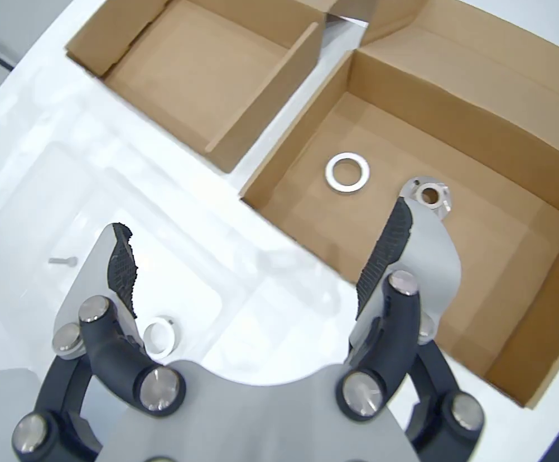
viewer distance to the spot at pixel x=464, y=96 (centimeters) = 26.5
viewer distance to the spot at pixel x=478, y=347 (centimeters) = 29.1
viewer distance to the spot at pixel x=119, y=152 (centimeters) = 38.7
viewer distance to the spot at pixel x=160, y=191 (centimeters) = 37.0
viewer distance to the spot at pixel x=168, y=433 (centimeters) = 5.3
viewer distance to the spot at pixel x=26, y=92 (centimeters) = 43.5
